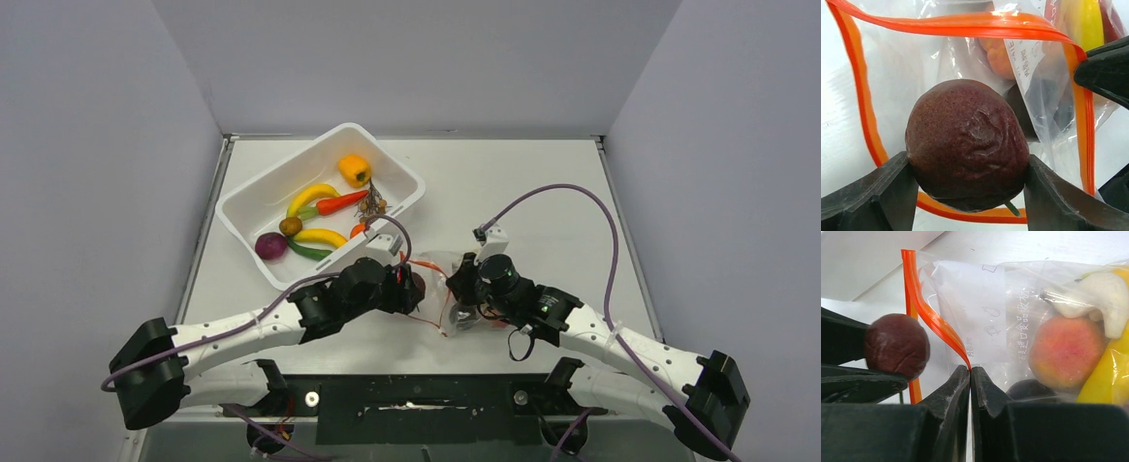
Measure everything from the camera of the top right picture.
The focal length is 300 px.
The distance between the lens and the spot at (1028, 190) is one hundred twenty-four millimetres.
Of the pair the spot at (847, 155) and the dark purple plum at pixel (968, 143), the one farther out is the spot at (847, 155).
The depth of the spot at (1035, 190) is one hundred ten millimetres.
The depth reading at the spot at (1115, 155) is three hundred fifty-six millimetres.
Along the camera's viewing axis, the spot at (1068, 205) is eighty-one millimetres out.
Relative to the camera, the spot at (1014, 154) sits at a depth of one hundred twenty-two millimetres.
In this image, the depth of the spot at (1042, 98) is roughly one hundred ninety-six millimetres.
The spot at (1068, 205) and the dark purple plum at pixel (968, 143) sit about forty-eight millimetres from each other.
